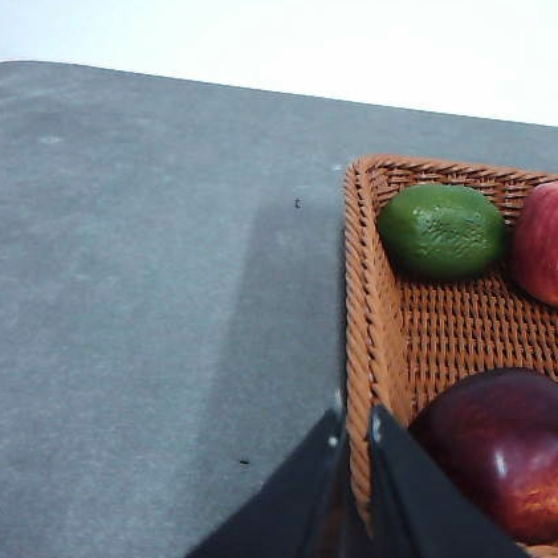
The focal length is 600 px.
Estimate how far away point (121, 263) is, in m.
0.370
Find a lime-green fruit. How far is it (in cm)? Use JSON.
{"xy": [444, 233], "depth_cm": 34.5}
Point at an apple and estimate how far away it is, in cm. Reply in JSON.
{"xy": [509, 436], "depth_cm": 19.5}
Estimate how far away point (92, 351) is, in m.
0.301
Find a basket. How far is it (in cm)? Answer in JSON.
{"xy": [418, 334], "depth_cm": 33.0}
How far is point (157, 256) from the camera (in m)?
0.381
